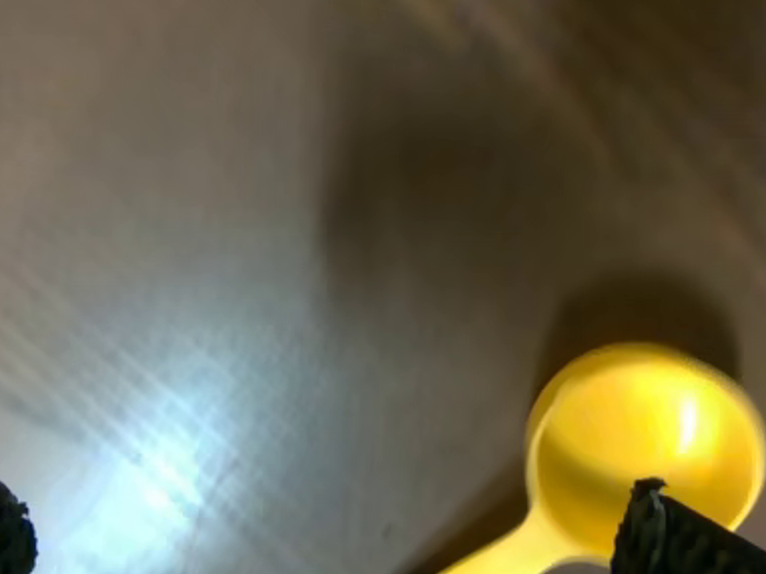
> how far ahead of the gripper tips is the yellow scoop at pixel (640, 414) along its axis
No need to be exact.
~4 in
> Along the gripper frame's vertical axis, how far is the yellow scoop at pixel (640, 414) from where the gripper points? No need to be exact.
down 2 in
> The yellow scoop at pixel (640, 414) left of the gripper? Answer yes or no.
no
